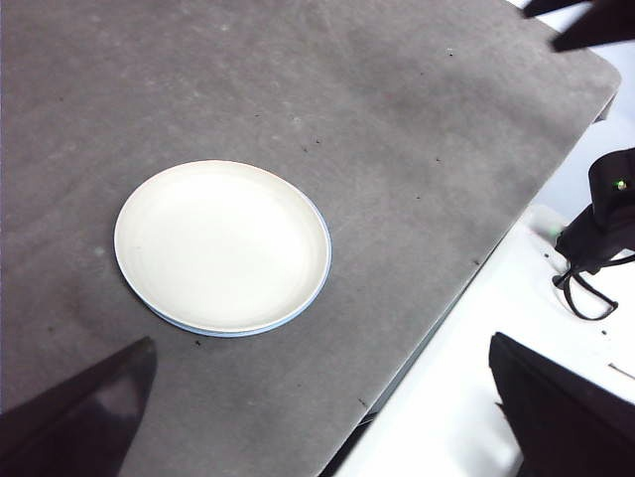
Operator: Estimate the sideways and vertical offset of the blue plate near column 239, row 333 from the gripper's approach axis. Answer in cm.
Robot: Go 7.9 centimeters left and 15.5 centimeters down.
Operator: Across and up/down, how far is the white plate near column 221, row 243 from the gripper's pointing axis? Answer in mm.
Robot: Move 109 millimeters left and 98 millimeters down.
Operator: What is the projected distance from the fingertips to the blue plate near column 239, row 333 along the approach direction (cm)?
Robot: 25.3 centimeters in the pointing direction.
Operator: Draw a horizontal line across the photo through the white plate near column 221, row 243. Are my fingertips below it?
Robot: Yes.
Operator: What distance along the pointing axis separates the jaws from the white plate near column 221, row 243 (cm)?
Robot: Roughly 33.3 centimeters ahead of the tips.
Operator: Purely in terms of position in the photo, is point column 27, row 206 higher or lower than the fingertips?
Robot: In the photo, point column 27, row 206 appears higher than the fingertips.
